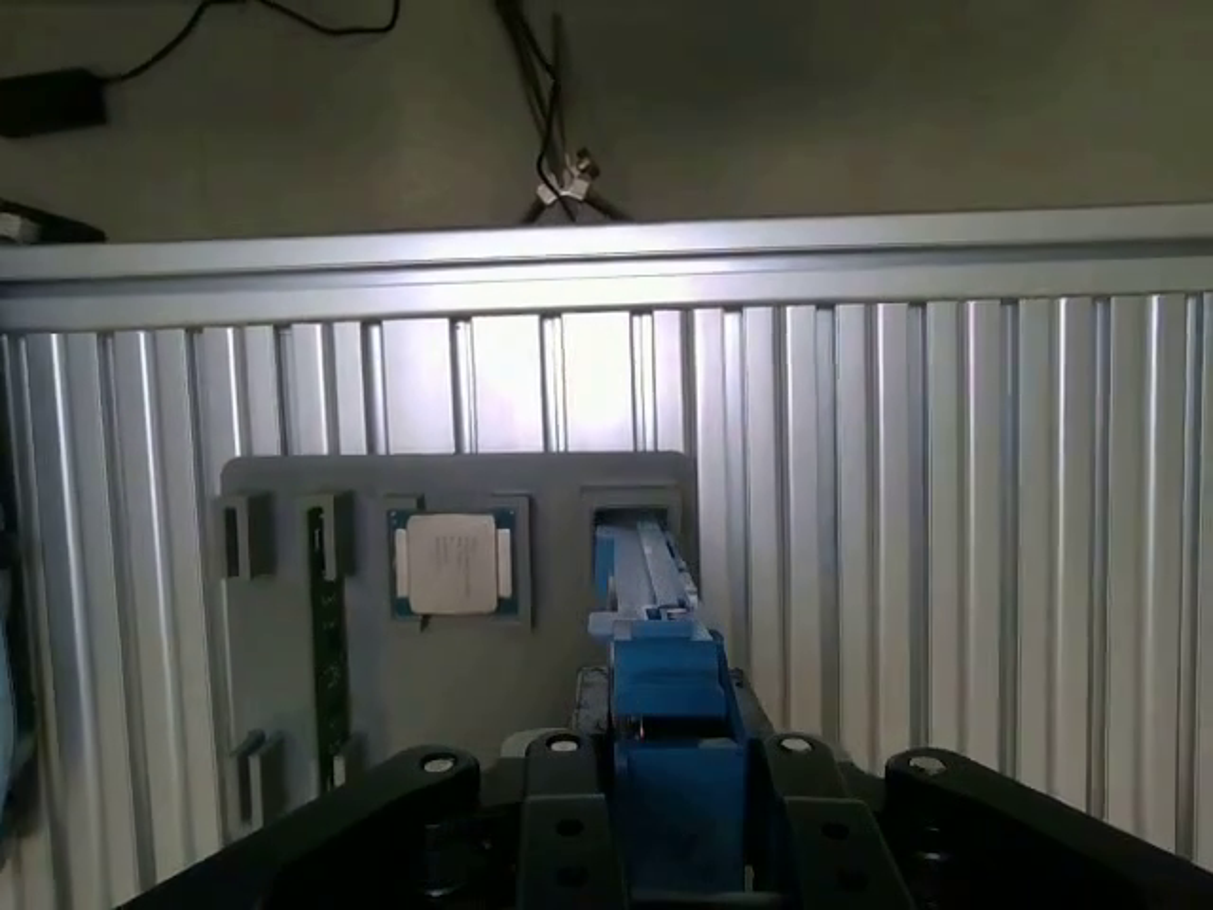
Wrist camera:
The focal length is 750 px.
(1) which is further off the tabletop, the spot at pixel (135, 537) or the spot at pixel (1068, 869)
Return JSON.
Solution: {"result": "spot at pixel (1068, 869)"}
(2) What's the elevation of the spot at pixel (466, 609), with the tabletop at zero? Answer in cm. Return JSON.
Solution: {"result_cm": 1.9}
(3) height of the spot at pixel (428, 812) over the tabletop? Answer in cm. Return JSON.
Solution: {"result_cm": 23.5}
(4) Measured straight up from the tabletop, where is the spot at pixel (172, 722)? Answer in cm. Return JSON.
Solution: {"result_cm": 0.0}
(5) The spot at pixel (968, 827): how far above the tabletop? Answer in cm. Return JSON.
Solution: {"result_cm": 23.6}
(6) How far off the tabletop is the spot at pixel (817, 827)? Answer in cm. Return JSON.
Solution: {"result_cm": 24.5}
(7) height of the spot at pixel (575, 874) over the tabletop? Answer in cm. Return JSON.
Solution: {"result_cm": 25.3}
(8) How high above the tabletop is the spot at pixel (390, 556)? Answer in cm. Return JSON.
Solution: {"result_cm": 1.5}
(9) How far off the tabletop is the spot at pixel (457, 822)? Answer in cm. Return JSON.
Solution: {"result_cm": 23.4}
